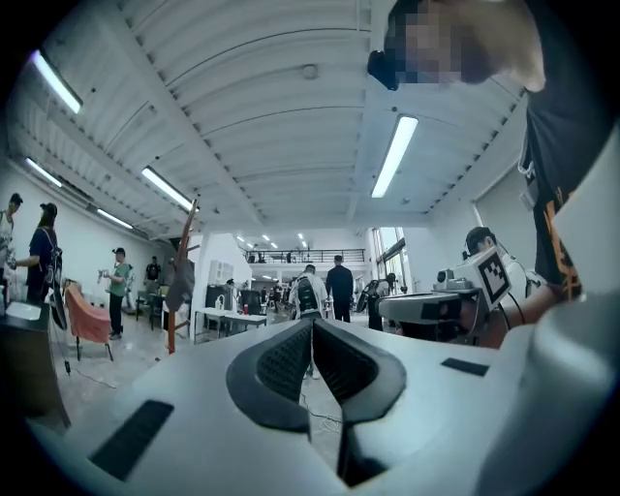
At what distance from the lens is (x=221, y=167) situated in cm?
173.7

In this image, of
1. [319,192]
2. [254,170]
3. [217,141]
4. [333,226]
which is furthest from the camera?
[333,226]

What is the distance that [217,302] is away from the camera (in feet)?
9.16

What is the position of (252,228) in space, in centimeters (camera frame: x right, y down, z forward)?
(-135.4, -42.0, 325.7)

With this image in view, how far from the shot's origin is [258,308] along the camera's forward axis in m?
2.84

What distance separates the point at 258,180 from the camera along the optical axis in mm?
2132

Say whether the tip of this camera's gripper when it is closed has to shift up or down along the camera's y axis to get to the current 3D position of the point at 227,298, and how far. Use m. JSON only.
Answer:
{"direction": "down", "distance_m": 1.200}

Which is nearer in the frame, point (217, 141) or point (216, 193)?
point (217, 141)

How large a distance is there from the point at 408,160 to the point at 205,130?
264.5 centimetres

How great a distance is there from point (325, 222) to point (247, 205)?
1.62 m

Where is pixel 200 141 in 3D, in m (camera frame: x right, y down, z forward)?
(-1.316, -1.247, 1.266)

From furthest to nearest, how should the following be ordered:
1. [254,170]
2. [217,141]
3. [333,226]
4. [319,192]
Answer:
[333,226] > [319,192] > [254,170] > [217,141]

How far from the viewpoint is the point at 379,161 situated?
5.667 ft

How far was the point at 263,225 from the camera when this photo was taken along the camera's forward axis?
3.23m

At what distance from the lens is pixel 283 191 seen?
241.7 centimetres

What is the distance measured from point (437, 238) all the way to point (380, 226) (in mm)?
1292

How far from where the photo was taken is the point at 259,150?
1.61 m

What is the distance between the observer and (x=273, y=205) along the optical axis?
283.0 centimetres

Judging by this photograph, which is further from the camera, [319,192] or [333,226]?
[333,226]

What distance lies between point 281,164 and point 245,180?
0.70 meters

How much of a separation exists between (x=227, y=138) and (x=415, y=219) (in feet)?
12.53

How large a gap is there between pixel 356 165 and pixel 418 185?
1.35m

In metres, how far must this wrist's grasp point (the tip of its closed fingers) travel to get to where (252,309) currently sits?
3.21

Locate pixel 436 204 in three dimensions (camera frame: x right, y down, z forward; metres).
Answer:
(2.656, -0.868, 2.439)

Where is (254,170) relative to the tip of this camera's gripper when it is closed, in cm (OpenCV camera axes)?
(-83.3, -116.4, 182.2)

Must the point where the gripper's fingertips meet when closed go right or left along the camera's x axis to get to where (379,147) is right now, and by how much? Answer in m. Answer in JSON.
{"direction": "right", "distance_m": 0.860}
